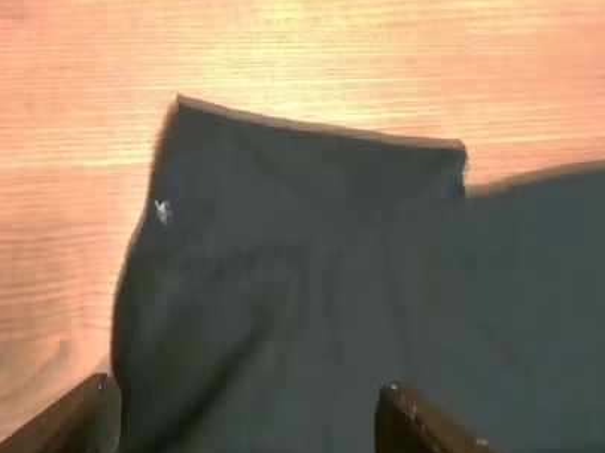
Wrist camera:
jaw tip to the black fabric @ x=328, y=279 distance:
19 cm
